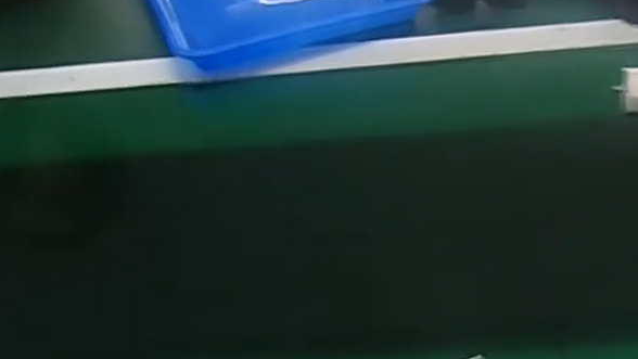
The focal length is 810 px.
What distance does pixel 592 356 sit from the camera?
0.824m

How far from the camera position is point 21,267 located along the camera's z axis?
847 millimetres

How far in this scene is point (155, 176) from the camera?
93.6cm

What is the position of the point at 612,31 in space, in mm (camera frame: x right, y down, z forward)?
(258, -129, 717)

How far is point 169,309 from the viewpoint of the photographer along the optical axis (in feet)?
3.002

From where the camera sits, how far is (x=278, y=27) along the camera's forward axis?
74.5cm

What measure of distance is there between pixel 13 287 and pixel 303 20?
41.1cm

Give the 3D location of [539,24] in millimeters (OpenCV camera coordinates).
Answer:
(204, -143, 755)

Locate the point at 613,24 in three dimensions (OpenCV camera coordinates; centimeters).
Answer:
(26.0, -13.7, 71.9)

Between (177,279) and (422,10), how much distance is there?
16.18 inches

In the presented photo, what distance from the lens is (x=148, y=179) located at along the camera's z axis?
0.931 meters

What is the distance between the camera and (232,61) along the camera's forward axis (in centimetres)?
72.6

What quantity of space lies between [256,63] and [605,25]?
1.023ft

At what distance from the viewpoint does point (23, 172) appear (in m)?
0.826

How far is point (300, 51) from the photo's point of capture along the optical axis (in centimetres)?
75.0
